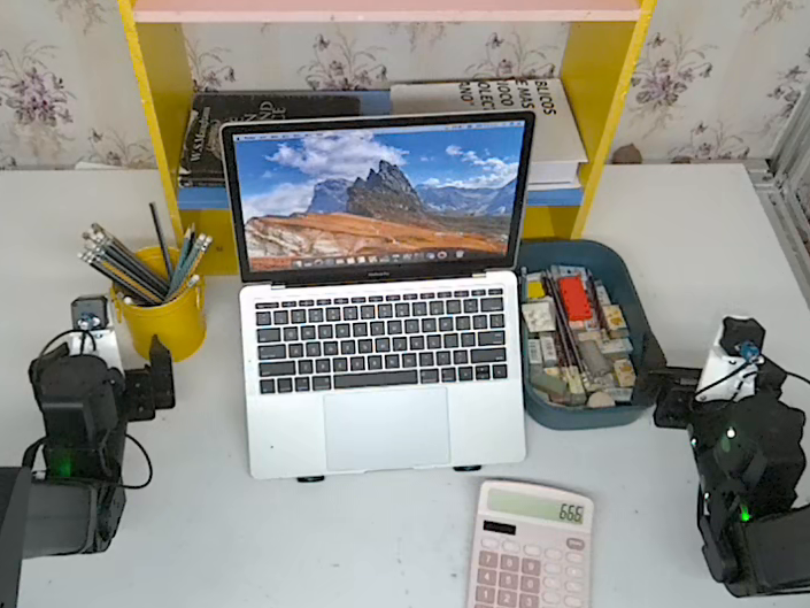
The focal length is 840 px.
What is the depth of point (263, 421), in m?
0.92
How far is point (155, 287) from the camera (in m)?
0.99
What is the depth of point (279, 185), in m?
0.83
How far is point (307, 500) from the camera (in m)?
0.91
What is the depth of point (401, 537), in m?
0.89
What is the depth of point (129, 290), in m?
0.97
